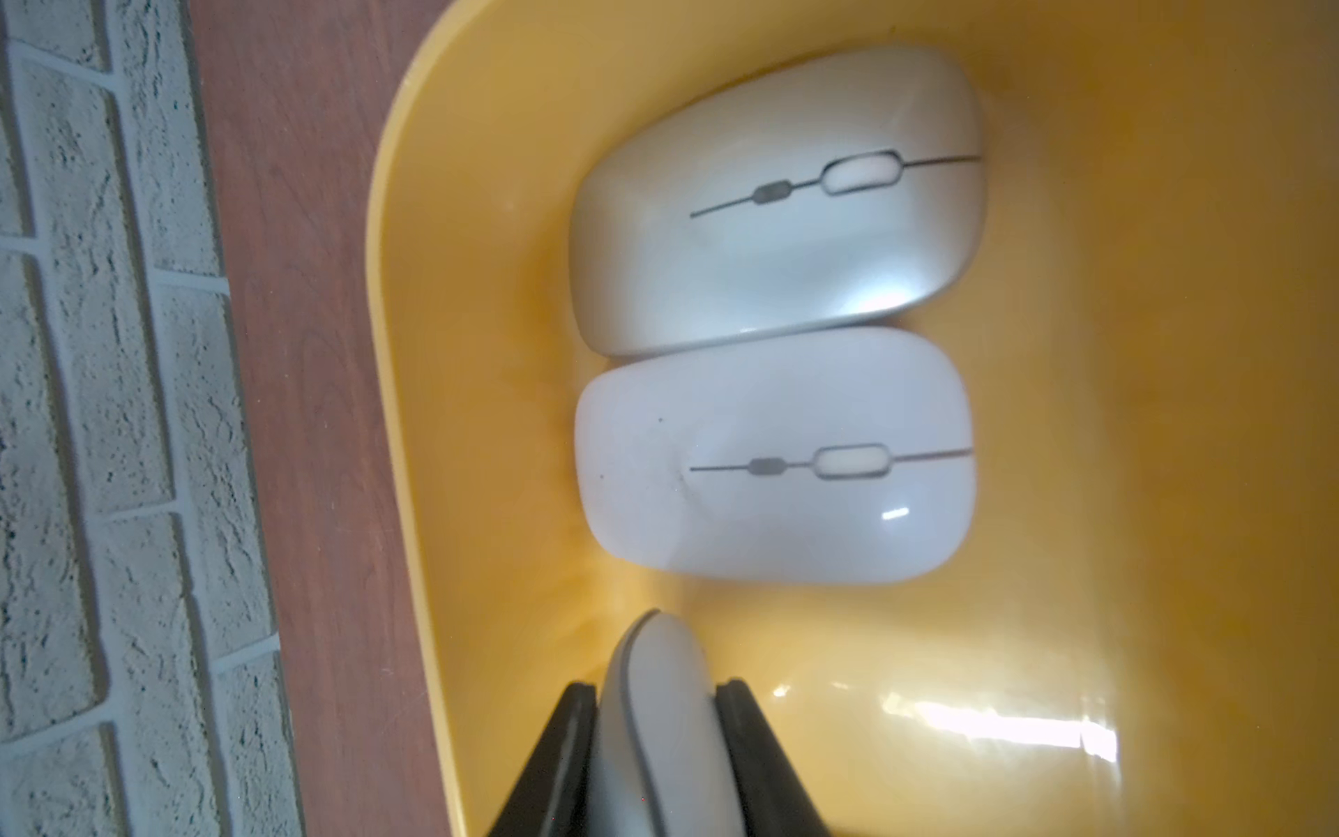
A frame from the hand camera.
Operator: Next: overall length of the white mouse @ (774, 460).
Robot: about 4.2 inches
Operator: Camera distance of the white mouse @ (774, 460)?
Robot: about 4.5 inches
